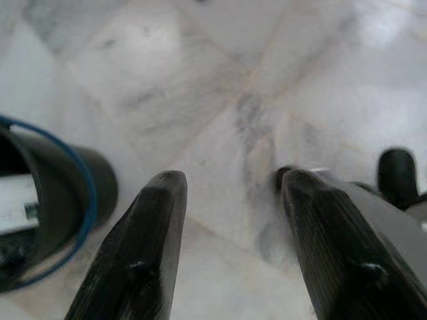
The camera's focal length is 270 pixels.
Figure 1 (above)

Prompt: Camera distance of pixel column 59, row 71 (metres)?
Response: about 0.705 meters

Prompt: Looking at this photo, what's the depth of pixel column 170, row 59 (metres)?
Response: about 0.656 meters

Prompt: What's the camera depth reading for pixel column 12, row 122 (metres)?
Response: about 0.422 meters

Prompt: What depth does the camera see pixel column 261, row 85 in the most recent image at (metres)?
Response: about 0.625 meters

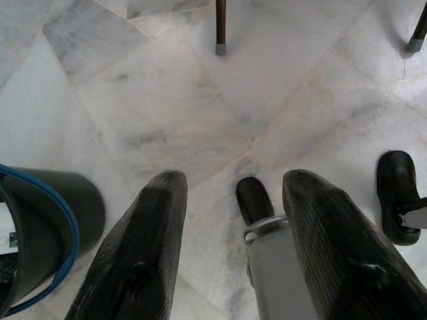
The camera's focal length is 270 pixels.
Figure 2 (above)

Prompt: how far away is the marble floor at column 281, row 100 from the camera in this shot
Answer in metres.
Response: about 0.627 meters

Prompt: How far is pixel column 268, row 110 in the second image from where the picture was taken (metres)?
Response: about 0.630 meters

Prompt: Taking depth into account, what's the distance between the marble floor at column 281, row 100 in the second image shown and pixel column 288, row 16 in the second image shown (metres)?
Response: about 0.198 meters

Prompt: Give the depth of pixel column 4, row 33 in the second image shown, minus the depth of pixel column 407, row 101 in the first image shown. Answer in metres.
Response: 0.161 meters

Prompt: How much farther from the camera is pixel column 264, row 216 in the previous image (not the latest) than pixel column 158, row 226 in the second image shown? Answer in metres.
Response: 0.561 meters

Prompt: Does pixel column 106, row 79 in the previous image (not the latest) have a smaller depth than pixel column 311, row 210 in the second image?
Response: no

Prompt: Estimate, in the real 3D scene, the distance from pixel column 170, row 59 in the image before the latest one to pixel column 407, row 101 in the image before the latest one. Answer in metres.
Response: about 0.542 meters

